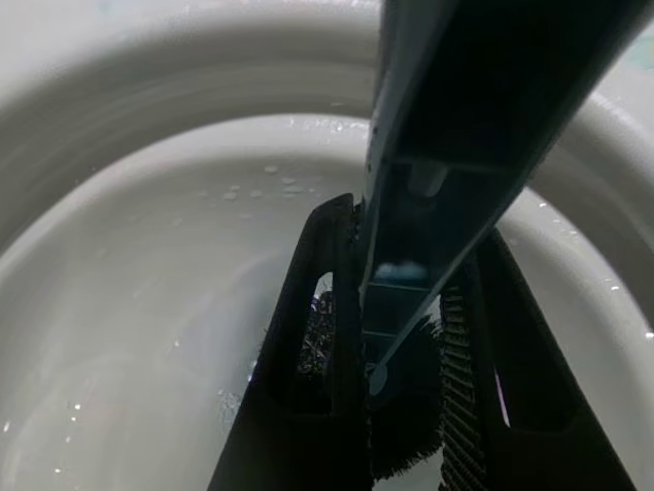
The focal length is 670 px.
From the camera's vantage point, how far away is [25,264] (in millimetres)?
229

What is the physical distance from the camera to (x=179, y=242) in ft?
0.851

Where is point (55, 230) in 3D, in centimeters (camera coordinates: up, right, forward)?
(0.5, -9.5, 23.0)

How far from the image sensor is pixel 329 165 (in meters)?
0.234

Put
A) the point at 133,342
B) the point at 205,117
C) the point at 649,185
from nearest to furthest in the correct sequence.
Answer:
1. the point at 649,185
2. the point at 205,117
3. the point at 133,342

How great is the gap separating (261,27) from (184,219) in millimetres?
88

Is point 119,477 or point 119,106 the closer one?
point 119,106

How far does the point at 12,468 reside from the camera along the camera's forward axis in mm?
251

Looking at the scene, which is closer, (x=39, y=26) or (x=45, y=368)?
(x=39, y=26)

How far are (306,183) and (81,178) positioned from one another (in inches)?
3.07

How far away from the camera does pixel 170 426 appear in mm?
296

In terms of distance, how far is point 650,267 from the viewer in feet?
0.671

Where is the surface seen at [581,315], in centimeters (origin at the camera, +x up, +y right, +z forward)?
(-2.5, 9.0, 23.2)

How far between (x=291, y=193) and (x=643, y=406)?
0.475 ft

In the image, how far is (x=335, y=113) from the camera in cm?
22.3

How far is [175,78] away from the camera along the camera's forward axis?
0.207 meters

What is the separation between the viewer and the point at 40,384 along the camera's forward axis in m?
0.251

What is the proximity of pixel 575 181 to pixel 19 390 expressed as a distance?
0.210m

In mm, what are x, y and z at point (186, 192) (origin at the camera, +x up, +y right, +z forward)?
(19, -51, 243)

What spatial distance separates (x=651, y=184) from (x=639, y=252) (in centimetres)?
3.8

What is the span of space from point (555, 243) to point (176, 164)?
5.31 inches

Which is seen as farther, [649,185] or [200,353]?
[200,353]

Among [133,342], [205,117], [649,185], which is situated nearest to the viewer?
[649,185]
